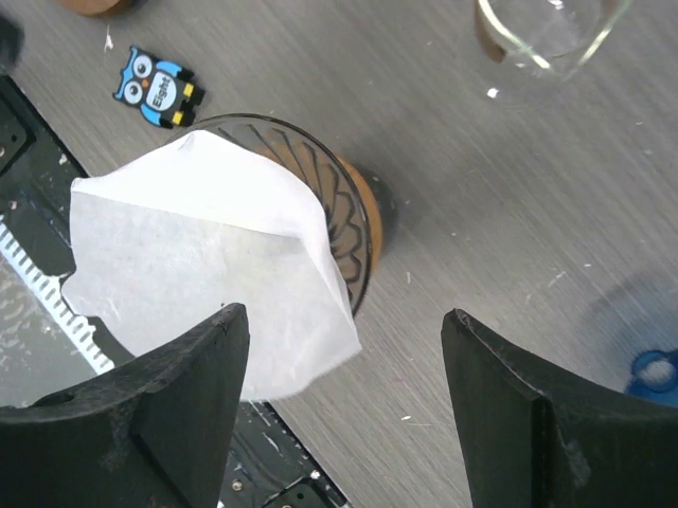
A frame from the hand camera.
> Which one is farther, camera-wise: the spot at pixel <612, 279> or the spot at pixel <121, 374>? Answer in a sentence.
The spot at pixel <612, 279> is the more distant one.
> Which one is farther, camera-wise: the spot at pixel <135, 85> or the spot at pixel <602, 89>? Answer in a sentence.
The spot at pixel <135, 85> is the more distant one.
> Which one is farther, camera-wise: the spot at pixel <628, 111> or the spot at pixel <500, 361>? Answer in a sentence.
The spot at pixel <628, 111> is the more distant one.
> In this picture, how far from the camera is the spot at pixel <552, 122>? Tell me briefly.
13.2in from the camera.
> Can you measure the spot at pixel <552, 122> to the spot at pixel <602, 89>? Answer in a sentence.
That's roughly 1.6in.
